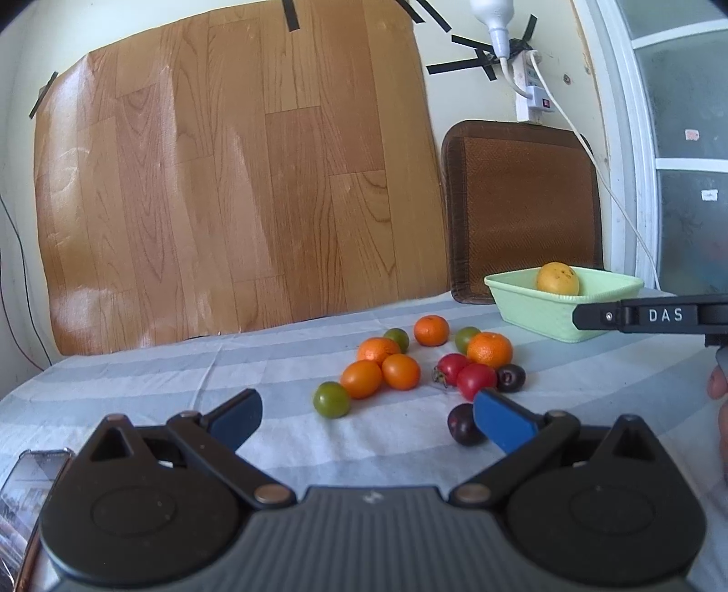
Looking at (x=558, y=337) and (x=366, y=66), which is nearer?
(x=558, y=337)

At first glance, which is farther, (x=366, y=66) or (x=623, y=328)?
(x=366, y=66)

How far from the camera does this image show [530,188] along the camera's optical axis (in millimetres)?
540

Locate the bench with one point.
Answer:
(181,387)

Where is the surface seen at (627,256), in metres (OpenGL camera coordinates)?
(0.583, 0.129, -0.606)

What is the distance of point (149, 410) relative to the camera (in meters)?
0.27

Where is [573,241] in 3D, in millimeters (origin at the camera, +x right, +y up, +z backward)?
(409, 147, -593)

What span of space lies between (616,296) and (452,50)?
0.51 metres

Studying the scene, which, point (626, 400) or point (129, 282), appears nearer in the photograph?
point (626, 400)

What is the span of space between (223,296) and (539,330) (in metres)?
0.46

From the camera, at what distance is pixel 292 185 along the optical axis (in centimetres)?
48.8

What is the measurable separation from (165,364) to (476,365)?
0.38 m

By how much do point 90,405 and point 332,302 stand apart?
1.291ft

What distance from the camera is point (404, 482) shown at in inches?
6.91

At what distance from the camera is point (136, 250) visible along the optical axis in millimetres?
464

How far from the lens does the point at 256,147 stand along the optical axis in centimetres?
46.1

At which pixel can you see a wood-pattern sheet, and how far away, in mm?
(227,181), 468 mm

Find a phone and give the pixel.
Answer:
(27, 496)

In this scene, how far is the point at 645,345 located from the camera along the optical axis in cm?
27.7

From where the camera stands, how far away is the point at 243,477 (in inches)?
2.50
